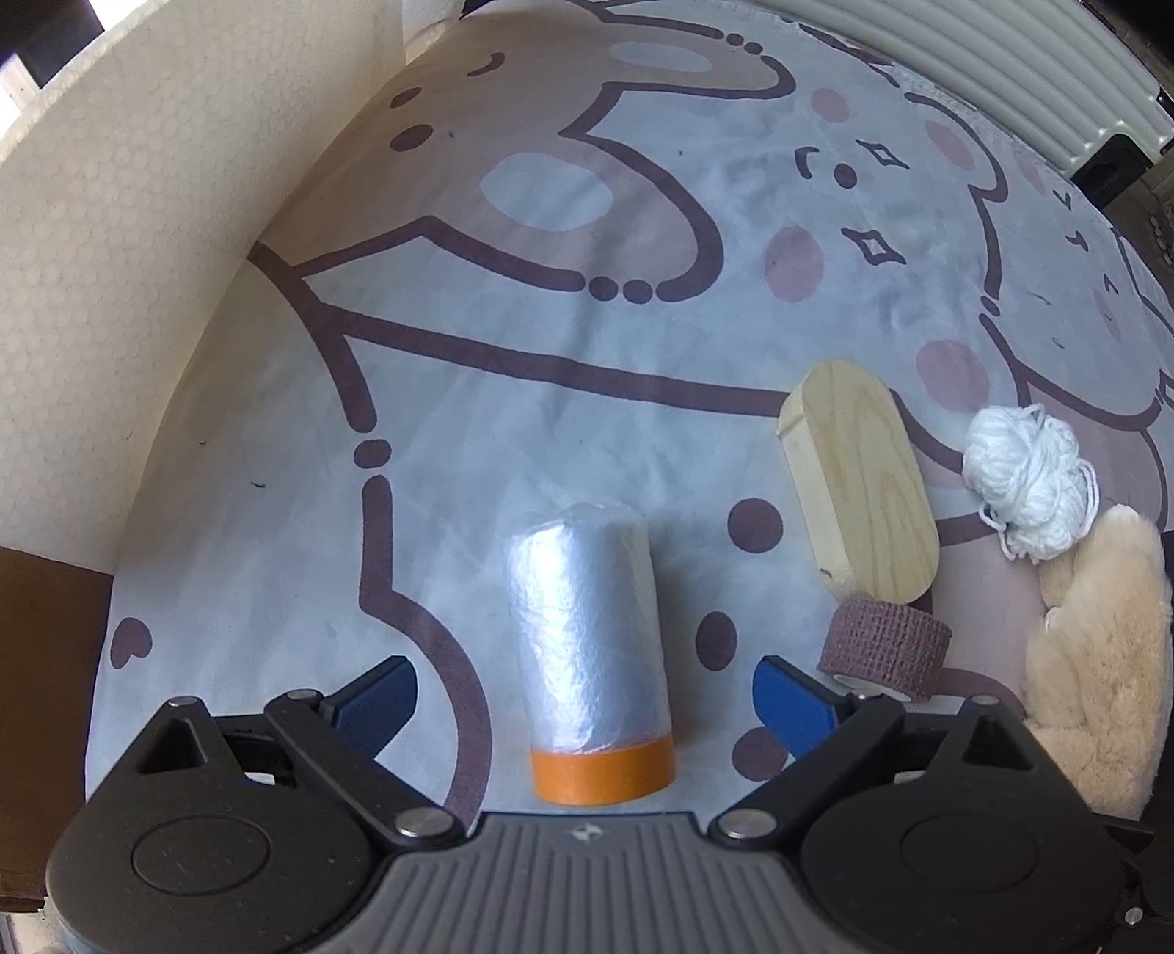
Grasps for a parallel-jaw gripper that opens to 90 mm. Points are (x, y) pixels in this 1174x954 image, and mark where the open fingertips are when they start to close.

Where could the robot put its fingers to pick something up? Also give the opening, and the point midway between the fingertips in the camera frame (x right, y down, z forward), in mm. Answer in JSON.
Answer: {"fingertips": [[777, 528], [945, 568]], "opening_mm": 77, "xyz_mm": [105, 6, 182]}

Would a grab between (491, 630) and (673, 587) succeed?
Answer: Yes

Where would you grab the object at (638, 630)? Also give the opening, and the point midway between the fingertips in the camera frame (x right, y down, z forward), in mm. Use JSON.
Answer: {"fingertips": [[489, 663], [686, 638]], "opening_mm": 65, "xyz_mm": [1, 38, 173]}

